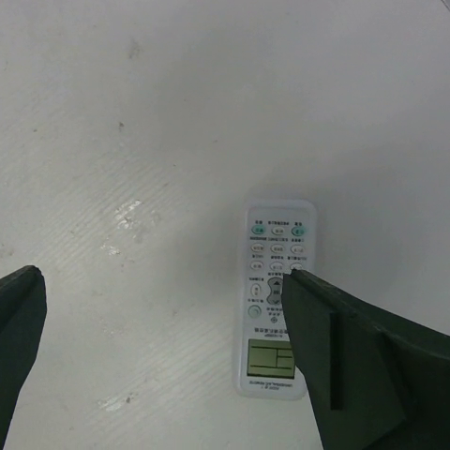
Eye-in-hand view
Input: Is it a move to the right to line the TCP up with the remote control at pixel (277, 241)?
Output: yes
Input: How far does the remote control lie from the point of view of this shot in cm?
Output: 26 centimeters
